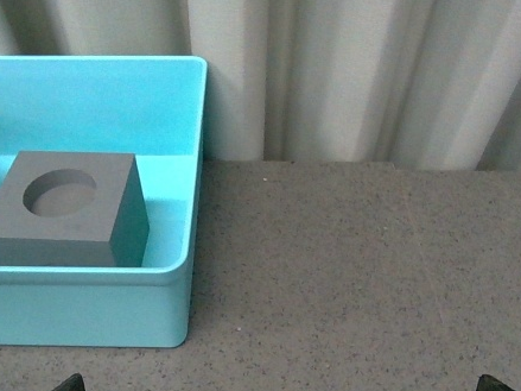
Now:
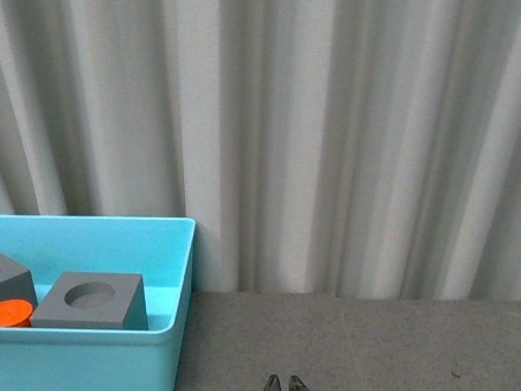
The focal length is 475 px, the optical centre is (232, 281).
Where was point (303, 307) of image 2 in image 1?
[352, 183]
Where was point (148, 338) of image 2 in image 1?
[152, 278]
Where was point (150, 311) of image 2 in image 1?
[149, 198]
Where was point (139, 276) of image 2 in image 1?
[130, 156]
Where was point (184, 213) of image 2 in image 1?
[188, 45]
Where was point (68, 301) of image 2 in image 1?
[28, 202]
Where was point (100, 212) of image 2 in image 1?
[67, 47]
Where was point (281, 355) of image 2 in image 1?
[329, 261]
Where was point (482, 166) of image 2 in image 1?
out of view
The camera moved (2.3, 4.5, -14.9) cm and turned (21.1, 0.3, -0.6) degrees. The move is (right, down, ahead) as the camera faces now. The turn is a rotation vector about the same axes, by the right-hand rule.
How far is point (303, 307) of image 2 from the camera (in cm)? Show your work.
In image 1: (352, 183)
Lens distortion: small
With the camera's turn undone = (352, 183) rotated by (-21.1, -0.3, 0.6) degrees = (349, 361)
Shift in y = 361 - 307 = 54 px
Pixels from centre = 361 - 281 = 80 px
Depth = (focal length × move down - pixels from centre × move ahead) / shift = (475 × 4.5 - 80 × (-14.9)) / 54 = (2137.5 - (-1192)) / 54 = 3329.5 / 54 = 61.7 cm
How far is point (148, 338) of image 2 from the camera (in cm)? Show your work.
In image 1: (152, 278)
Lens distortion: small
With the camera's turn undone = (152, 278) rotated by (-21.1, -0.3, 0.6) degrees = (143, 460)
Shift in y = 460 - 338 = 122 px
Pixels from centre = 460 - 281 = 179 px
Depth = (focal length × move down - pixels from centre × move ahead) / shift = (475 × 4.5 - 179 × (-14.9)) / 122 = (2137.5 - (-2667.1)) / 122 = 4804.6 / 122 = 39.4 cm
